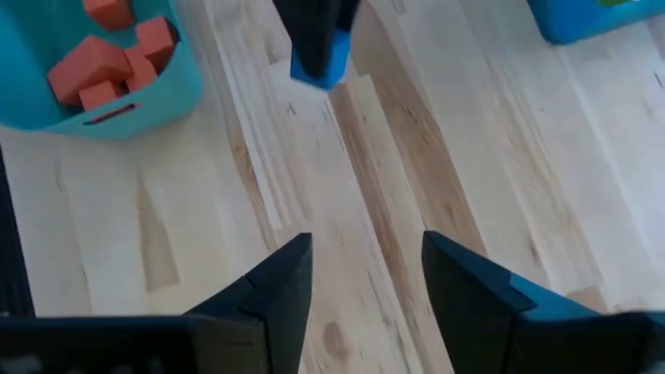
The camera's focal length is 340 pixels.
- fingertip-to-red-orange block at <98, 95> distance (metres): 0.306
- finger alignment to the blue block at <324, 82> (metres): left 0.020, up 0.042
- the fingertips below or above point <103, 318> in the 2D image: above
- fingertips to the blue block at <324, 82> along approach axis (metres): 0.141
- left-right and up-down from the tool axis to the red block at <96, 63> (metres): left 0.218, up 0.055
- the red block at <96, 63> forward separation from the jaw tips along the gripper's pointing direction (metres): 0.207
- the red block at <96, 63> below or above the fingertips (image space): above
